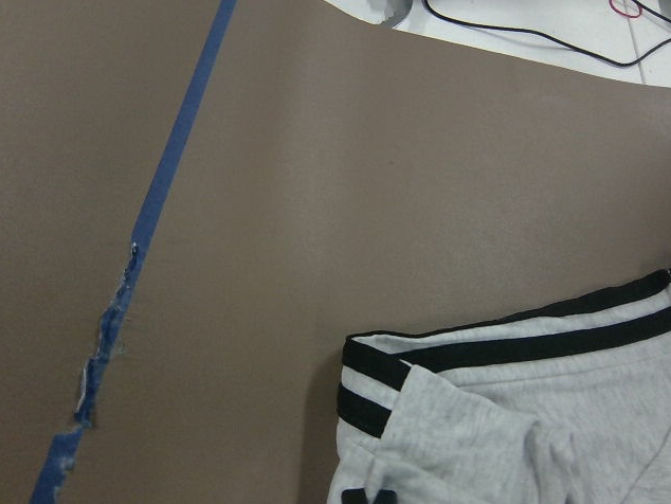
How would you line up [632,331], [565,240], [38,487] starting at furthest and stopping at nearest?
1. [565,240]
2. [632,331]
3. [38,487]

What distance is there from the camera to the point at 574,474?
0.690ft

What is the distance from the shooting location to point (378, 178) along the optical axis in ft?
0.93

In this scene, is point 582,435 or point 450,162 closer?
point 582,435

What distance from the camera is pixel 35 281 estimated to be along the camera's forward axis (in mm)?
227

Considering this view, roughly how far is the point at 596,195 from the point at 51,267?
306 mm

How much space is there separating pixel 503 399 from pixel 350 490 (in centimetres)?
9.2

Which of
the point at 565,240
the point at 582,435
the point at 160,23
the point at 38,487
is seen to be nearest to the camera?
the point at 38,487

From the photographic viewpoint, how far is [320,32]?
332 millimetres

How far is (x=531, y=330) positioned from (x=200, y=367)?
0.541 ft

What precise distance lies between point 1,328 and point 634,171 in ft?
1.20

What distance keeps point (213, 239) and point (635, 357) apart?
0.23 metres

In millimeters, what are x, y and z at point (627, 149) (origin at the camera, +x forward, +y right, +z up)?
(327, 194, 68)

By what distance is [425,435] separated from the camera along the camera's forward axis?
0.20 metres

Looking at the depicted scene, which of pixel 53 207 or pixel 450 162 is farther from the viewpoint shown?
pixel 450 162

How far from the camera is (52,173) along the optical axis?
25.3 centimetres

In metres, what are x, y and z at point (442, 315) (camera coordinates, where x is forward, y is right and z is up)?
(0.251, 0.055, -0.032)

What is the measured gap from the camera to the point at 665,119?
34.6cm

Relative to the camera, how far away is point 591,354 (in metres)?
0.25

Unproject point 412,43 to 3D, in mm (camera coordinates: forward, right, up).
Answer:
(342, 53, 144)

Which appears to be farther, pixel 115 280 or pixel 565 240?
pixel 565 240

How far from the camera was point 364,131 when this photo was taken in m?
0.30

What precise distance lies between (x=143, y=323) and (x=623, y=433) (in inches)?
9.18
